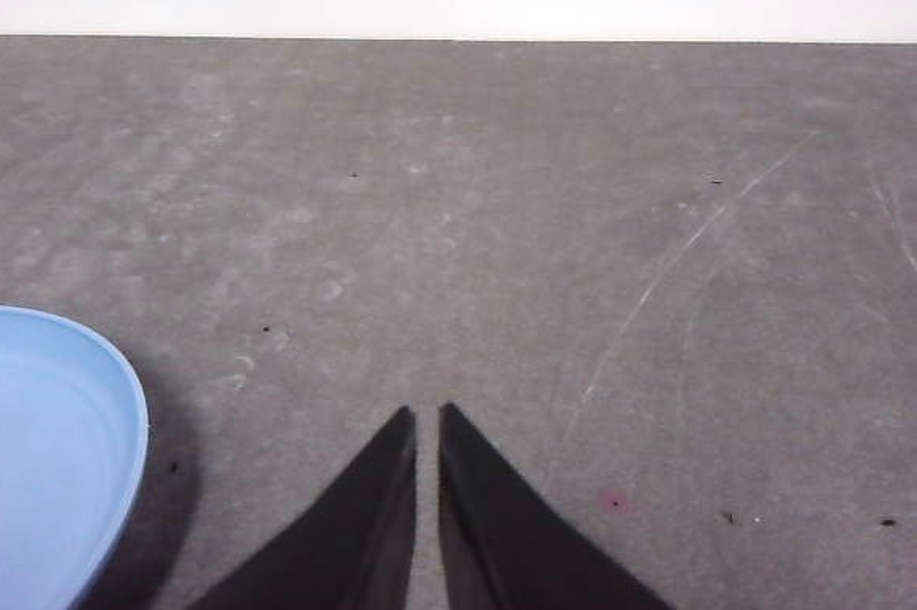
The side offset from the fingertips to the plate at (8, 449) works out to 0.153 m to the left.
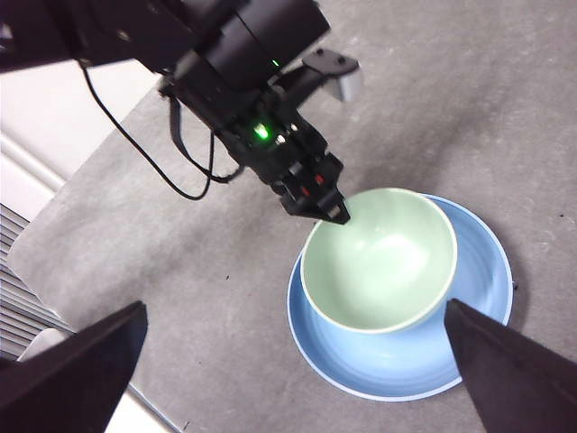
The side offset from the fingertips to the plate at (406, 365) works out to 0.091 m to the right.
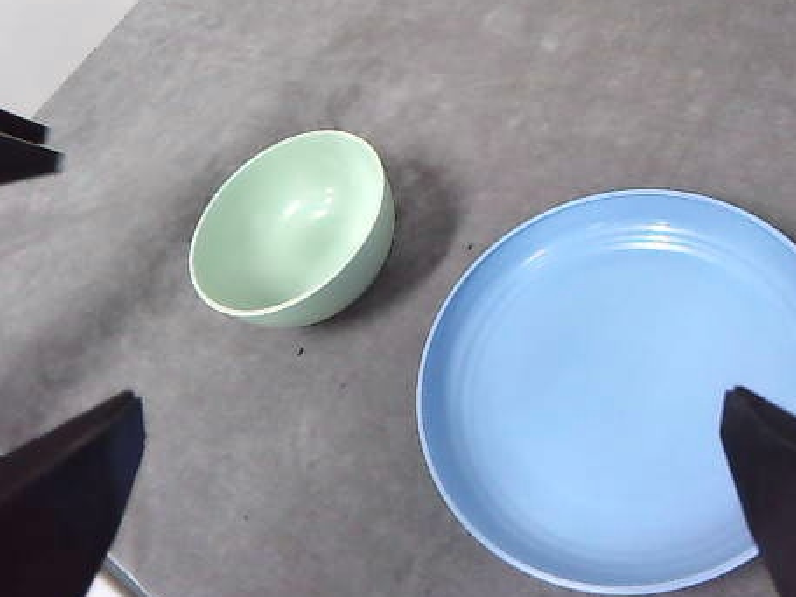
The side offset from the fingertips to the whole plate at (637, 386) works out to 0.098 m to the right.
